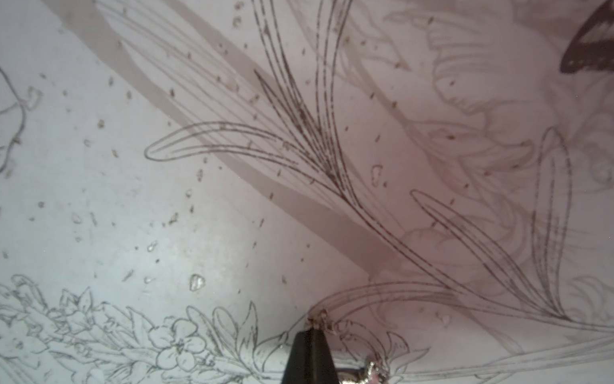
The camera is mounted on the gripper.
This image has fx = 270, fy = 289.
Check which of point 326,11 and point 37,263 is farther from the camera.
Point 37,263
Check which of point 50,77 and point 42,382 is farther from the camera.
Point 42,382
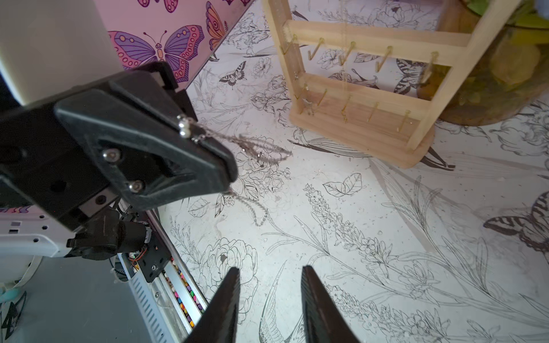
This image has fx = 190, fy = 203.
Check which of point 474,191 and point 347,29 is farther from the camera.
Point 474,191
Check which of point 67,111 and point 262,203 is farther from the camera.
Point 262,203
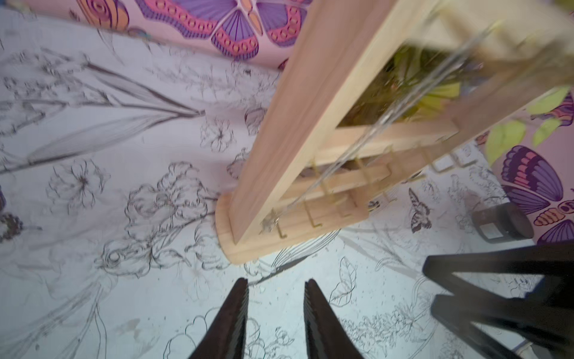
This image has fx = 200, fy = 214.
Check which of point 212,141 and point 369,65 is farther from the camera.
Point 212,141
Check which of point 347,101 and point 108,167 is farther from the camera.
Point 108,167
